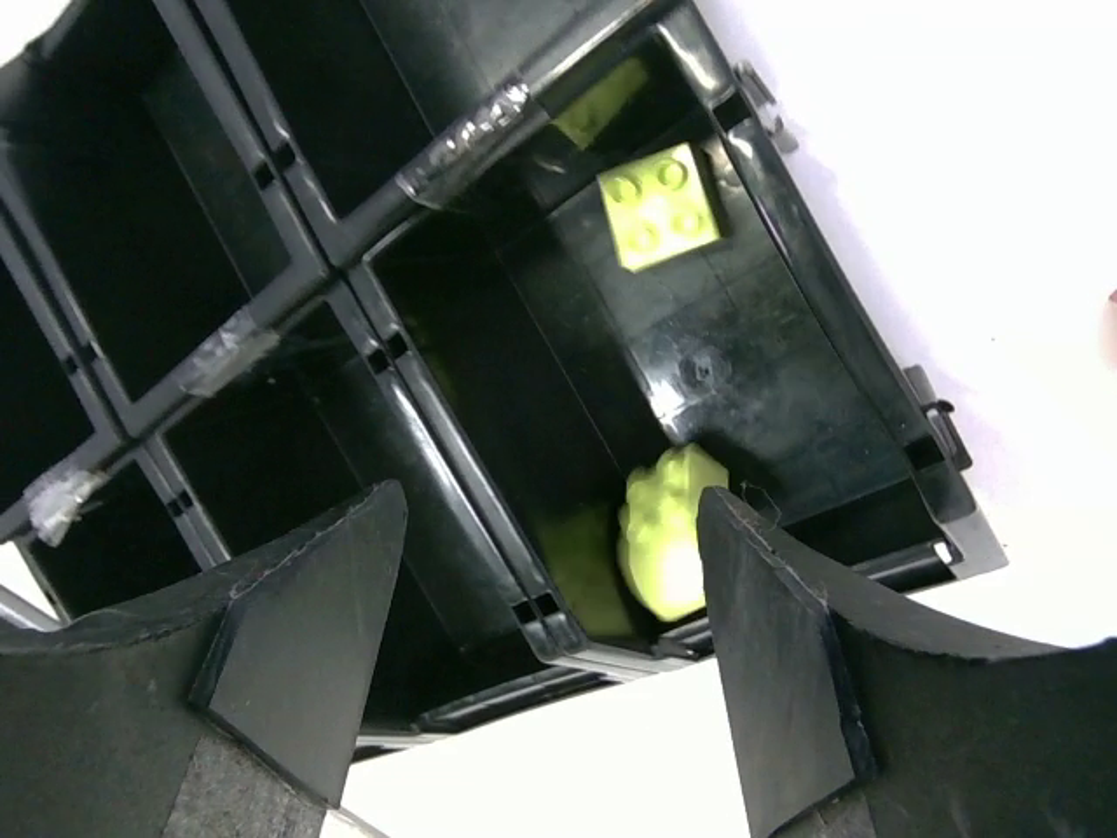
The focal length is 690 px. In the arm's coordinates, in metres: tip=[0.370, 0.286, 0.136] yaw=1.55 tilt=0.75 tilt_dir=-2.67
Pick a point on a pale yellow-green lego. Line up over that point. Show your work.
Pale yellow-green lego: at (660, 563)
Spot straight below the gripper: (684, 400)
Error right in the image ≈ 0.006 m (as if seen from straight overhead; perspective puts the point's pixel left of the landing spot)
Error up in the image ≈ -0.045 m
Image right, in the arm's axes = (cos(yaw), sin(yaw)) = (cos(1.55), sin(1.55)) = (0.021, 1.000)
Image up, in the arm's axes = (-sin(yaw), cos(yaw)) = (-1.000, 0.021)
Move = error right * image right + error up * image up = 0.006 * (0.021, 1.000) + (-0.045) * (-1.000, 0.021) = (0.045, 0.005) m
Target = tip + move = (0.370, 0.286) + (0.045, 0.005) = (0.415, 0.291) m
Distance to move = sqrt(0.045^2 + 0.005^2) = 0.045 m
Lined up before moving (within 0.02 m)? 0.045 >= 0.02, so no
